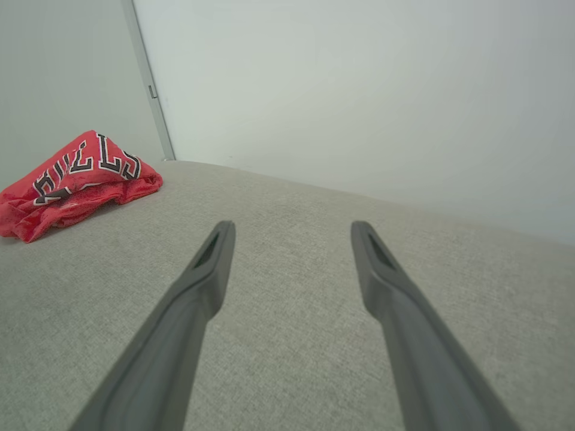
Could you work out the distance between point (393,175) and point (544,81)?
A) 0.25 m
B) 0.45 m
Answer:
A) 0.25 m
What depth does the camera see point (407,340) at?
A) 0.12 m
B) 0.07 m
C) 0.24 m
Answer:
B) 0.07 m
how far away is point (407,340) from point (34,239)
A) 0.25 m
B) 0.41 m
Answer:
B) 0.41 m
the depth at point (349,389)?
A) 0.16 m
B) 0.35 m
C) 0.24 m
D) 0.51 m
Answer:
A) 0.16 m
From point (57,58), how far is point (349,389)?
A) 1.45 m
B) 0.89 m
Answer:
B) 0.89 m
